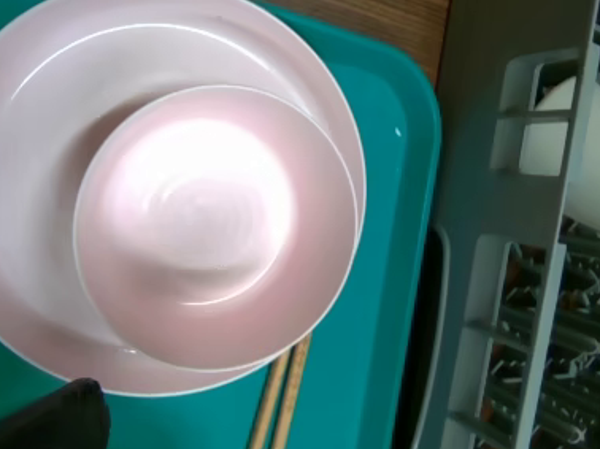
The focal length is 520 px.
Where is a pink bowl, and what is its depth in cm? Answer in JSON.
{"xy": [218, 232], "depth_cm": 25.5}
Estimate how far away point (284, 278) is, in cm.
26.6
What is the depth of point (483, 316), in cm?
28.2
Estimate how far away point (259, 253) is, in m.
0.27
